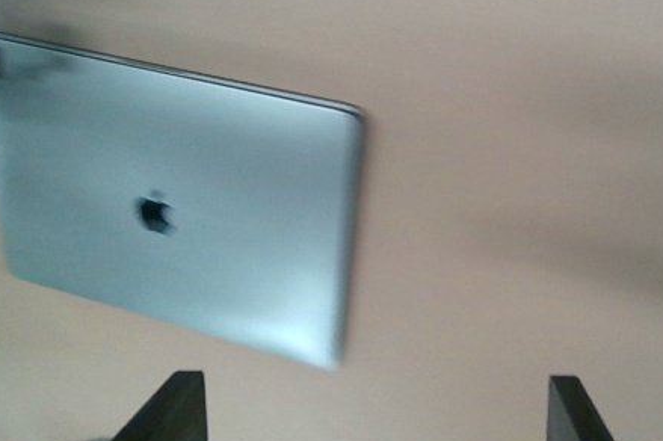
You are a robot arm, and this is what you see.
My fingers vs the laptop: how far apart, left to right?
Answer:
left by 166mm
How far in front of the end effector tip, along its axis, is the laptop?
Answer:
about 271mm
